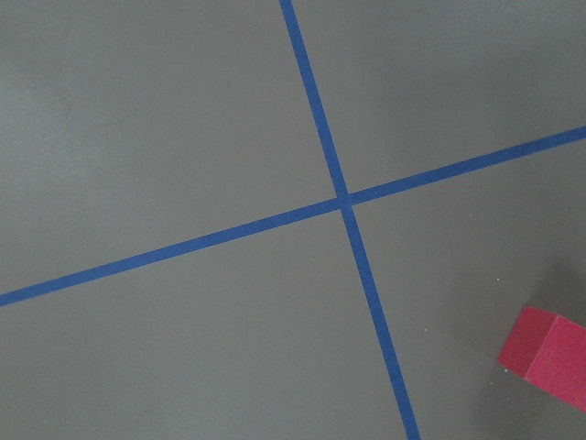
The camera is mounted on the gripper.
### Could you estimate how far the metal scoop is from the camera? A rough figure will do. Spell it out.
not found

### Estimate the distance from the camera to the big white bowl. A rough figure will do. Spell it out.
not in frame

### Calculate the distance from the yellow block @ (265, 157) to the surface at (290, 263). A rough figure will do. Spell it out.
not in this picture

